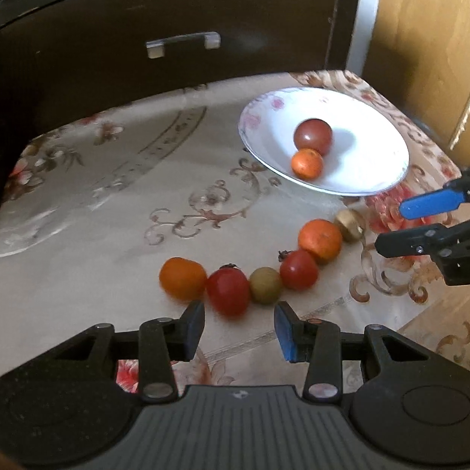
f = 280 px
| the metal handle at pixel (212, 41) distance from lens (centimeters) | 28.6 |
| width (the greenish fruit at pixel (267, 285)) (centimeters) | 2.3 |
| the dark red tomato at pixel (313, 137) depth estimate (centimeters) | 25.3 |
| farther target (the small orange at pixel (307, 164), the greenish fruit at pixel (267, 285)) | small orange |
